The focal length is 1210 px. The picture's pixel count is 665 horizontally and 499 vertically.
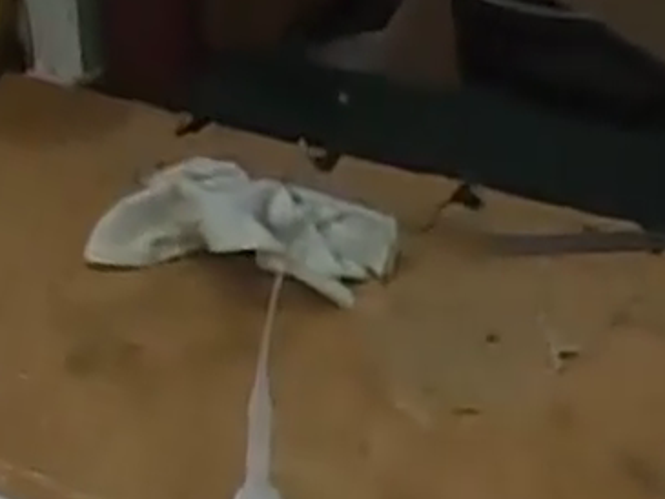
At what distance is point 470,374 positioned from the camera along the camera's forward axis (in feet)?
1.67

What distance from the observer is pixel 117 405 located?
18.80 inches

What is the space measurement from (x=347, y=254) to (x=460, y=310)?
58 mm

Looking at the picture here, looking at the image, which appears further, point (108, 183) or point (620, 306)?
point (108, 183)

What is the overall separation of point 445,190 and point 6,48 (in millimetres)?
304

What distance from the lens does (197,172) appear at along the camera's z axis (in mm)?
586

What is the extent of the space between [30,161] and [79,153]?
30mm

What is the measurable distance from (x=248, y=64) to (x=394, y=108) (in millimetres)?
104

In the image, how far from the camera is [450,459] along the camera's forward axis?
462mm

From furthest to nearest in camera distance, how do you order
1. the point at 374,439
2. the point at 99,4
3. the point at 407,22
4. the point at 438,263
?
the point at 407,22 > the point at 99,4 > the point at 438,263 > the point at 374,439

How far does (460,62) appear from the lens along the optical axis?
46.23 inches

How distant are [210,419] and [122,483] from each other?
45 mm

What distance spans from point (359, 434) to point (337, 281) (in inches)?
3.99

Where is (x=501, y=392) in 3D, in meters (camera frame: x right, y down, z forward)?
(0.068, 0.058, 0.499)

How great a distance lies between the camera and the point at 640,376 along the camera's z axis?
0.51 m

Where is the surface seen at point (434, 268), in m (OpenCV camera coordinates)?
(0.047, 0.009, 0.573)

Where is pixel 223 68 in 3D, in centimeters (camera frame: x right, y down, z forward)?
(-7.1, -11.8, 78.5)

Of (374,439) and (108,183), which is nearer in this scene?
(374,439)

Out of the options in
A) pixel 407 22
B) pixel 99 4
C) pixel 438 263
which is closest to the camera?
pixel 438 263

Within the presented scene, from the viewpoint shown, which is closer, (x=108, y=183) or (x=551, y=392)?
(x=551, y=392)

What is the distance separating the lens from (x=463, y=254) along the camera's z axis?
58.6 centimetres

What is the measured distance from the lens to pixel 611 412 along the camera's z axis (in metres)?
0.49

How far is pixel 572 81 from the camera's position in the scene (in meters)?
1.26
